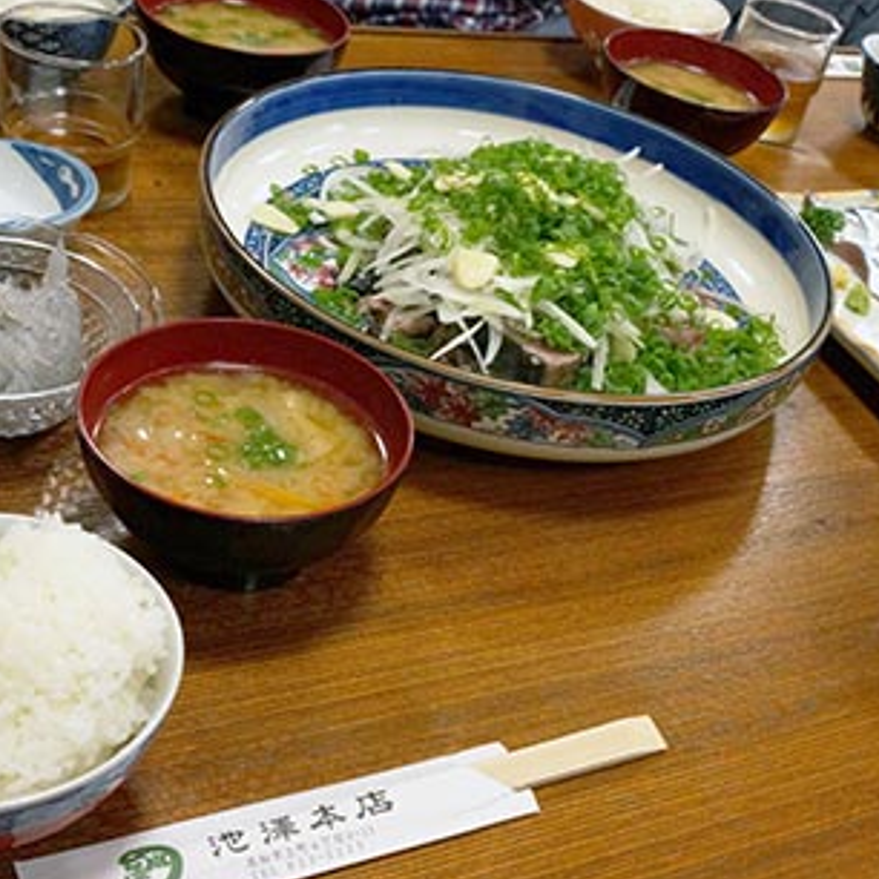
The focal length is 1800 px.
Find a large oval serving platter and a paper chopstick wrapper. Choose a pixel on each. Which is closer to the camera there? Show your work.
Large oval serving platter: pixel (455, 127), depth ~ 92.6 cm
Paper chopstick wrapper: pixel (303, 834), depth ~ 56.7 cm
Comparison: 56.7 < 92.6
Closer to the camera: paper chopstick wrapper
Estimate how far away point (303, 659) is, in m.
0.627
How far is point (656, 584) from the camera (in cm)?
70.0
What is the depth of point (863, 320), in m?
0.871
